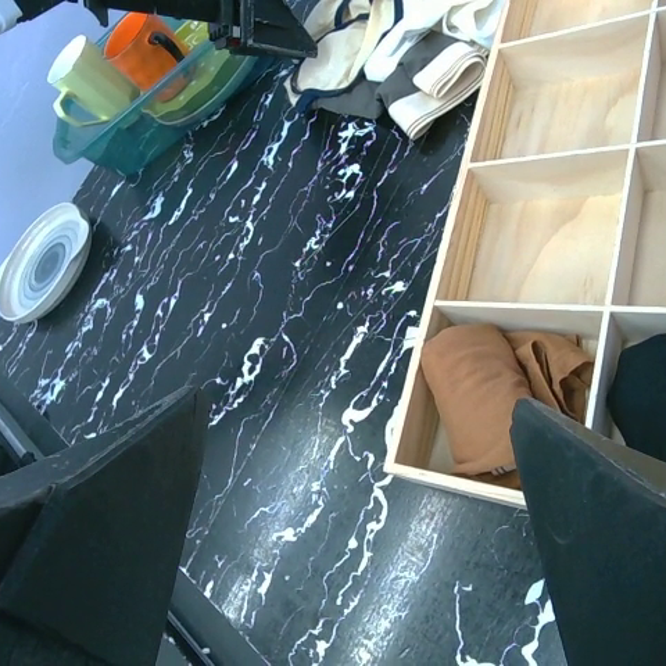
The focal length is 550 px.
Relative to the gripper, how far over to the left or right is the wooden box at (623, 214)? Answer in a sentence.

The left/right gap between the gripper fingers and the wooden box measures 15.5 cm to the right.

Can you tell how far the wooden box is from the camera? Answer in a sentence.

The distance from the camera to the wooden box is 31.2 cm.

